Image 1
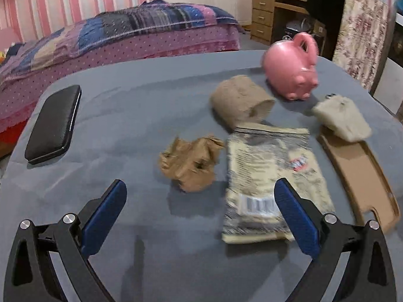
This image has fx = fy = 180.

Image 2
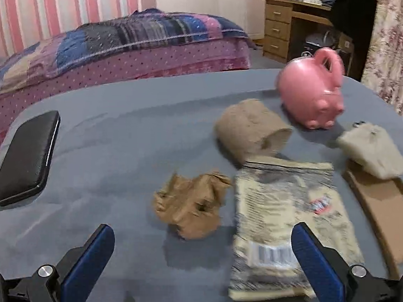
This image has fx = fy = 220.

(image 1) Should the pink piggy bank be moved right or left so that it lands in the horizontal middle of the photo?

Left.

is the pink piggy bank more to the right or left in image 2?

Right.

